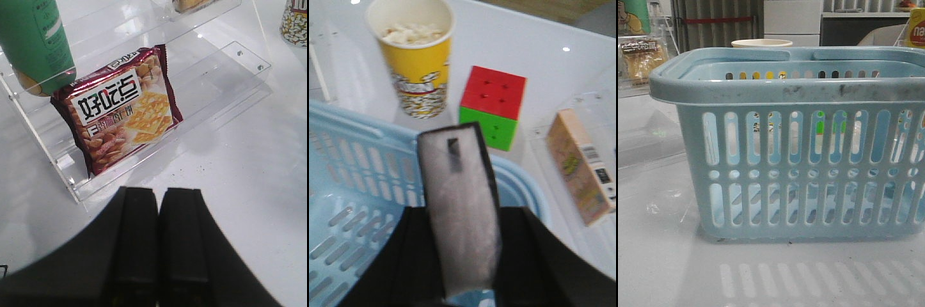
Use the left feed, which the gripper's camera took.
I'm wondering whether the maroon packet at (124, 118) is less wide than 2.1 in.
no

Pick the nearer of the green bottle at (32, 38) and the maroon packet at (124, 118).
Looks like the green bottle.

